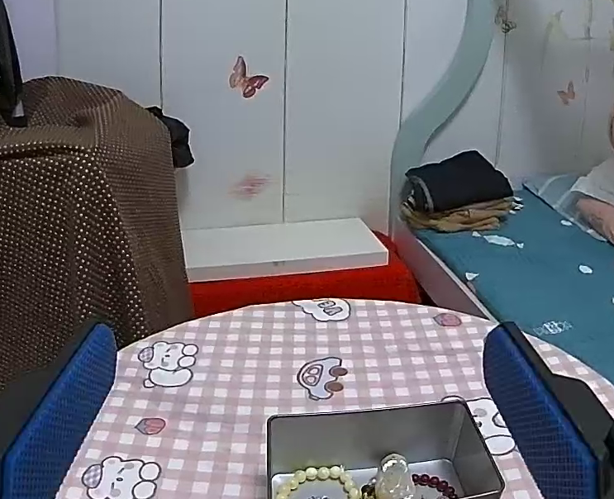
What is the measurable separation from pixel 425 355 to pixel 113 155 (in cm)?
67.1

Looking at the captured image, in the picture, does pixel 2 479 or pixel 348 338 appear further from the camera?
pixel 348 338

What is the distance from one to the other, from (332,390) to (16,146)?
2.327 feet

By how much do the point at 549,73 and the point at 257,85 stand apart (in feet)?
3.554

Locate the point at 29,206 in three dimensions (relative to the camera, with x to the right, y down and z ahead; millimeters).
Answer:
(-494, -66, 808)

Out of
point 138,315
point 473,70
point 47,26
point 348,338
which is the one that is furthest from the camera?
point 473,70

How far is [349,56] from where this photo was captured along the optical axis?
60.60 inches

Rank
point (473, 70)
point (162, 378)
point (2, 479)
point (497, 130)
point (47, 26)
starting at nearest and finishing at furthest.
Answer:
point (2, 479) → point (162, 378) → point (47, 26) → point (473, 70) → point (497, 130)

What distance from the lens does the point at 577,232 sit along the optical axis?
1481 mm

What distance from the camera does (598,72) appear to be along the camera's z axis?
1.690 m

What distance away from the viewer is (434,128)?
165.5 centimetres

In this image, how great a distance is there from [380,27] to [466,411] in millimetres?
1443

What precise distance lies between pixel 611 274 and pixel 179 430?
1237 mm

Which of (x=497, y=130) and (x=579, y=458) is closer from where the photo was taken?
(x=579, y=458)

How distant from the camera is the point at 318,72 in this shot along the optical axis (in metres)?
1.544

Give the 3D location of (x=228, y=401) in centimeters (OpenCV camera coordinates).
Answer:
(-7.2, 14.3, 45.4)

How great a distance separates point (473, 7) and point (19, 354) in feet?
5.479

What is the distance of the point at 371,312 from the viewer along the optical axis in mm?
597

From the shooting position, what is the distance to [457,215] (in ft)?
4.919

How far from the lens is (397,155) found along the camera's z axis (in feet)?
5.506

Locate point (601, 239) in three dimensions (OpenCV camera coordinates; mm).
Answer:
(935, -8, 1425)

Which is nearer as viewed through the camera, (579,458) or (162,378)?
(579,458)

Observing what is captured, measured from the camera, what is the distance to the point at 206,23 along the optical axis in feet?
4.659
